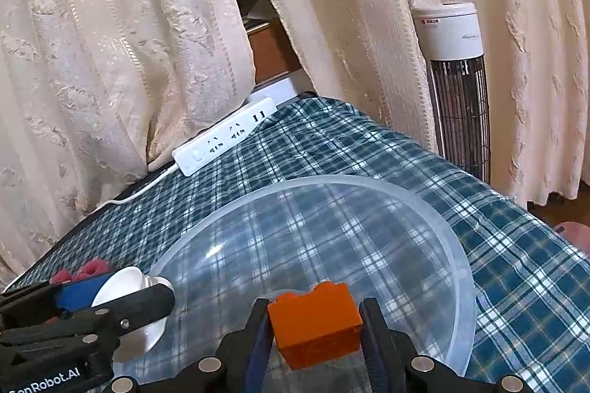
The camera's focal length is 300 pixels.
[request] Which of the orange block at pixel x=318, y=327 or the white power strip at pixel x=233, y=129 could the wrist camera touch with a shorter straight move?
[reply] The orange block.
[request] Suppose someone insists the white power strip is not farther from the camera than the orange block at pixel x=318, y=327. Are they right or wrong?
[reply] Wrong.
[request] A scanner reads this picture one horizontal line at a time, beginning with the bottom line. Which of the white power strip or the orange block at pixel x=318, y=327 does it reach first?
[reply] The orange block.
